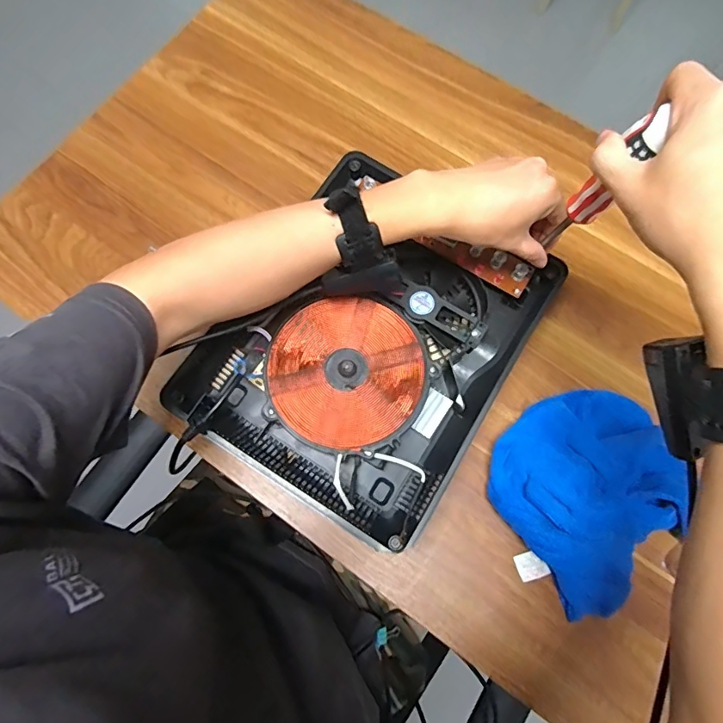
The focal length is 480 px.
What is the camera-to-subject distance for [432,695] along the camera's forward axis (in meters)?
0.687

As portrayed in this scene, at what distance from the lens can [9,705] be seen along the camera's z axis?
7.75 inches

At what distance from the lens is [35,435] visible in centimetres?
28.1

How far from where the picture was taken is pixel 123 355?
1.058 feet

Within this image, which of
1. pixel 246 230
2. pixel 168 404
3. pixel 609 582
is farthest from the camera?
pixel 168 404

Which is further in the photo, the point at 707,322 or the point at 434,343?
the point at 434,343

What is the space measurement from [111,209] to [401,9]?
1.943 m

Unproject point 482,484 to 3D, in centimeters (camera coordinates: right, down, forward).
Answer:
(12.2, 12.4, 48.3)

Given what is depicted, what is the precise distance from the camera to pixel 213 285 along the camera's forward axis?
363 mm

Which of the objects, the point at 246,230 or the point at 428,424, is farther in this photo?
the point at 428,424

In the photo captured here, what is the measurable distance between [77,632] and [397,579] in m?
0.297

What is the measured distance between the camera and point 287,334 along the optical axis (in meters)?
0.477

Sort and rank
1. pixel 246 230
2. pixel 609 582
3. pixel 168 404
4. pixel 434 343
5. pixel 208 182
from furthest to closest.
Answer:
pixel 208 182
pixel 434 343
pixel 168 404
pixel 609 582
pixel 246 230

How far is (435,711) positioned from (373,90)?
2.800 ft

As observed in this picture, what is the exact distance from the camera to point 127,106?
61.6 cm

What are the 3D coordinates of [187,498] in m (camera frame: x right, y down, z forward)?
(-0.221, 0.174, 0.606)

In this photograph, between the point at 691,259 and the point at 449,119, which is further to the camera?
the point at 449,119

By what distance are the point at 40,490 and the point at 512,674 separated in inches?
16.75

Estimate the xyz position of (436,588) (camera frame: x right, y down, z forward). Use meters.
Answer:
(0.073, 0.221, 0.465)

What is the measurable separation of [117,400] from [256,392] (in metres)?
0.174

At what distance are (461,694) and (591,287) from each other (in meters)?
0.575

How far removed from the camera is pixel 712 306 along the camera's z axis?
229 millimetres

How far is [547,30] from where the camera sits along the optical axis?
1815mm
